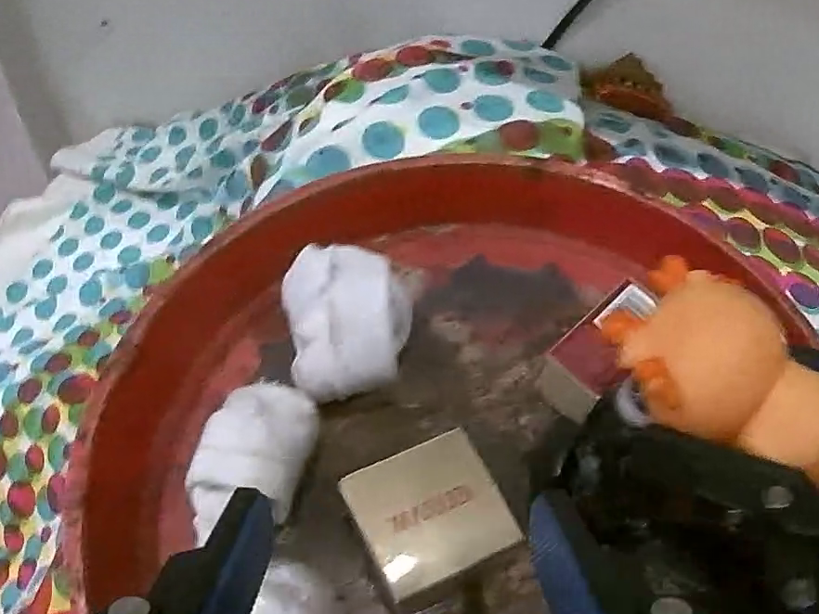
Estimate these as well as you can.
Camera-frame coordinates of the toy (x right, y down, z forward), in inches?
(3.3, 0.1, 5.0)
